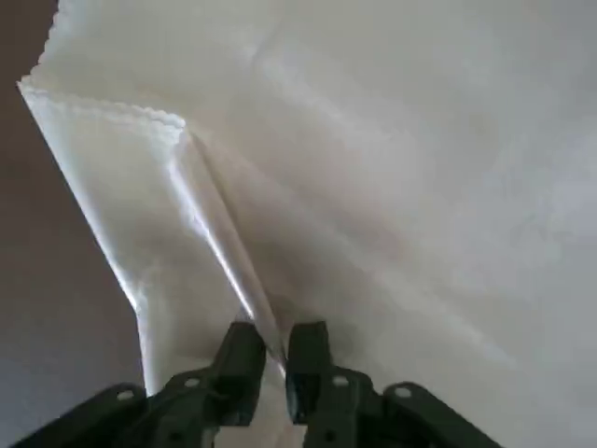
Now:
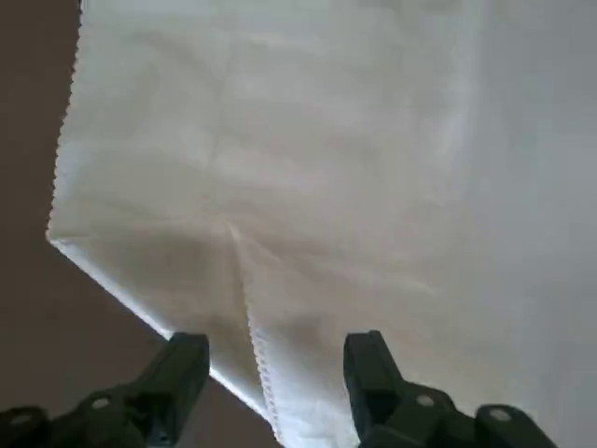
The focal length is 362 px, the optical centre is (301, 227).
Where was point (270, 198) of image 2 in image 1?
[315, 133]
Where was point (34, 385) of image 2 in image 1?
out of view
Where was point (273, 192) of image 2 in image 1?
[323, 127]
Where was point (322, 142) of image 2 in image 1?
[416, 85]
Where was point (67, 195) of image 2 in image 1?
[64, 24]
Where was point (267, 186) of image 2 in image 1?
[318, 115]
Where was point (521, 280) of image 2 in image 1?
out of view
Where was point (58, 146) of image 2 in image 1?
out of view
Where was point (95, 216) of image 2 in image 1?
[88, 65]
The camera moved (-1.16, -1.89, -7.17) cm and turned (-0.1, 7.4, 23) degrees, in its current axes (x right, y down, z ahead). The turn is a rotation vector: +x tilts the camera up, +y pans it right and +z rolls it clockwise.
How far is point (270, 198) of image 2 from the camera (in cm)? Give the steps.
Same point in image 1: (315, 133)
Lens distortion: small
Without the rotation = (315, 133) rotated by (0.1, -7.4, -23) degrees = (231, 143)
Shift in y = 143 - 198 = -55 px
Pixels from centre = 143 - 227 = -84 px
Depth = (focal length * move down - pixels from centre * move ahead) / shift = (362 * (-1.89) - (-84) * (-7.17)) / (-55) = (-684.18 - 602.28) / (-55) = -1286.46 / (-55) = 23.4 cm
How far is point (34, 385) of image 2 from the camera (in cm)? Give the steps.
Same point in image 1: out of view, so can't triangulate
Depth ~ 22.3 cm
